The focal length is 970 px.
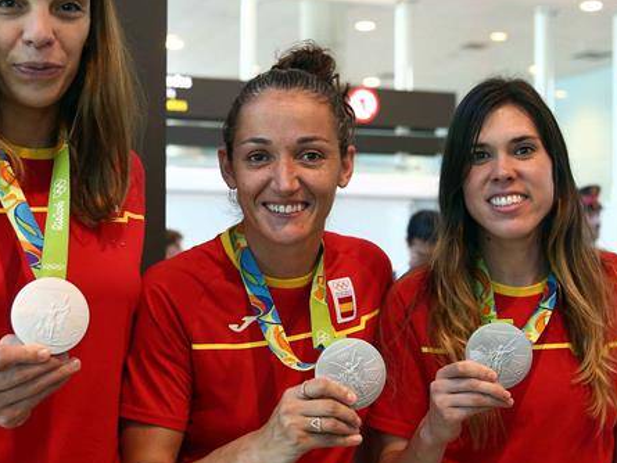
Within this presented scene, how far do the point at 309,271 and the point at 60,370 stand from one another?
73cm

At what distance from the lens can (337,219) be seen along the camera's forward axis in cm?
1056

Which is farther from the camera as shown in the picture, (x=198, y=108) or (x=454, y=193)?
(x=198, y=108)

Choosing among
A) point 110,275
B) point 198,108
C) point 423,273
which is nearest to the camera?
point 110,275

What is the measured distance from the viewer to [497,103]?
7.47 feet

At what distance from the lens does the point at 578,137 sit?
15.7 m

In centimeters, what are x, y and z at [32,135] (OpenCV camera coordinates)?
(-56, -19, 195)

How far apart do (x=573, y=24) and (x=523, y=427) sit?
40.9 feet

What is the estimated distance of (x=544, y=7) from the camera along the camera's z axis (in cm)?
1281

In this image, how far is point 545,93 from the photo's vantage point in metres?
12.7

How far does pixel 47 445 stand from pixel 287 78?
905mm

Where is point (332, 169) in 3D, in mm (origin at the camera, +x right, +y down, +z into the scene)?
(51, -133, 2085)

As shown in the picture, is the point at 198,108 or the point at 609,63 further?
the point at 609,63

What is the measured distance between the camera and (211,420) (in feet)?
6.72

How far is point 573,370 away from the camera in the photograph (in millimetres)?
2184

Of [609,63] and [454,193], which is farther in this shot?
[609,63]

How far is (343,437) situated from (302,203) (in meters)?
0.52

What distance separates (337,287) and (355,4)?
10.6 metres

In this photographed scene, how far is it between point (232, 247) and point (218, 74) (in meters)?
14.8

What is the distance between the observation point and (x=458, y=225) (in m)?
2.35

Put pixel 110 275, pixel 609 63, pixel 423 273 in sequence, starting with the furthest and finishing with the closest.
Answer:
pixel 609 63, pixel 423 273, pixel 110 275

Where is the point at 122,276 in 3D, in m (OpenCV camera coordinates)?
(-0.37, 0.09, 1.95)

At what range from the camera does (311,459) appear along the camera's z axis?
2081 mm
